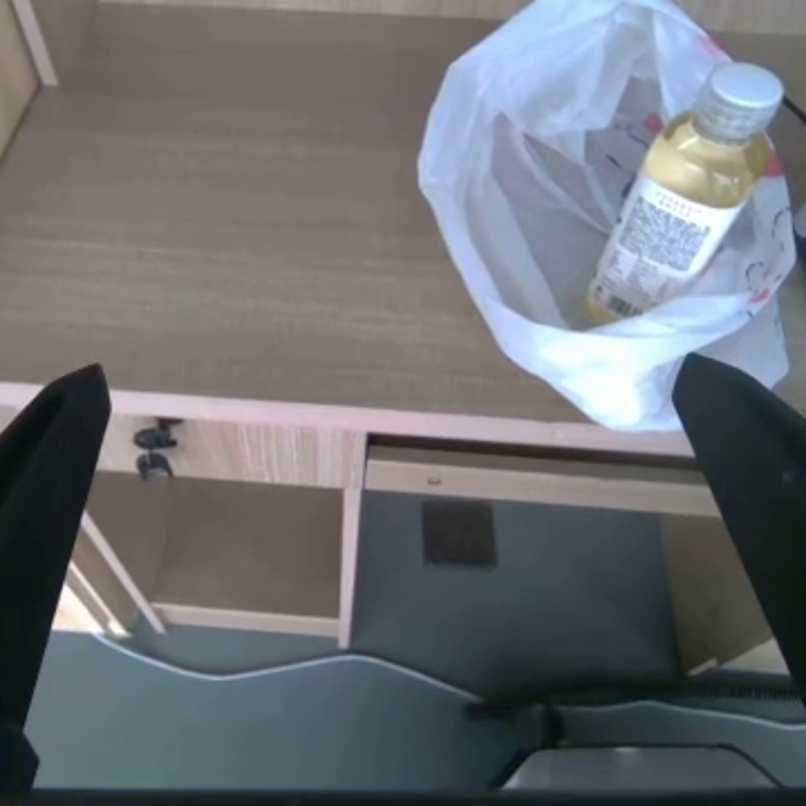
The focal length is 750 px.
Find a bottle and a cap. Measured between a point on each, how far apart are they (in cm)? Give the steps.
Bottle: pixel (706, 164), depth: about 40.4 cm
Cap: pixel (739, 97), depth: about 37.8 cm
Offset in the image plane: about 2.6 cm
Depth offset = 40.4 - 37.8 = 2.6 cm
Distance = sqrt(offset in the image plane^2 + depth offset^2) = sqrt(2.6^2 + 2.6^2) = 3.7 cm
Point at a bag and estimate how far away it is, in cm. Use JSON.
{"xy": [560, 92], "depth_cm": 59.6}
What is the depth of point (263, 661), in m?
1.08
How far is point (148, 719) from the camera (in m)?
1.03
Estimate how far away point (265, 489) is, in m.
1.10
